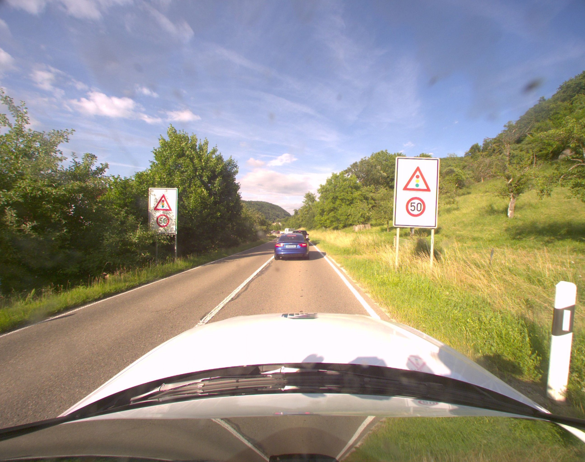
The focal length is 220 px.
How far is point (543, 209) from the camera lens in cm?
1796

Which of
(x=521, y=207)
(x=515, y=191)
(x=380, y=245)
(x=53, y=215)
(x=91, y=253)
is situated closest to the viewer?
(x=53, y=215)

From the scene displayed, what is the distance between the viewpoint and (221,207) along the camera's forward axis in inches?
602

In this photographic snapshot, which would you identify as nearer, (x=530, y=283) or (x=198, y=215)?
(x=530, y=283)

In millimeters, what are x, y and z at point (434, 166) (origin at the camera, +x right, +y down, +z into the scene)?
(3978, -1816, 6324)

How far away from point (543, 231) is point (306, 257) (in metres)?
13.4

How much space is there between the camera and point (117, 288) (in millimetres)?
5738

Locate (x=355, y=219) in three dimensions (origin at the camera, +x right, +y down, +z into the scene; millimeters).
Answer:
(9137, -1622, 34109)

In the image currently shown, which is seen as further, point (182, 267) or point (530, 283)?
point (182, 267)

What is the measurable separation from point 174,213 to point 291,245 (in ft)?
17.8

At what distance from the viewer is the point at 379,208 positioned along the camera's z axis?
25.8 meters

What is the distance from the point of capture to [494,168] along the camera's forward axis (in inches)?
700

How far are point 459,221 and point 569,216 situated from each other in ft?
25.5

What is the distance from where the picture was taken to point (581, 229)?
1075 centimetres

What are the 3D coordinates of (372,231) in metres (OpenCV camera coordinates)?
(10.24, 0.25, 29.49)

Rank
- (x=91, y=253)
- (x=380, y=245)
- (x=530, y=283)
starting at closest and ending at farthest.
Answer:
(x=530, y=283) < (x=91, y=253) < (x=380, y=245)

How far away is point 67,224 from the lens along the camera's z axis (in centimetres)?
871

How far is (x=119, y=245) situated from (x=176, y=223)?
7.01 ft

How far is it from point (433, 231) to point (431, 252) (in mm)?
14687

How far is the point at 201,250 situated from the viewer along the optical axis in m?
14.2

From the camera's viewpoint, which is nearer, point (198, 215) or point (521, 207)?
point (198, 215)

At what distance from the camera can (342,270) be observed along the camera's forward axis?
8.29 m

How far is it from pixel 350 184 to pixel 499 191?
27.3 meters
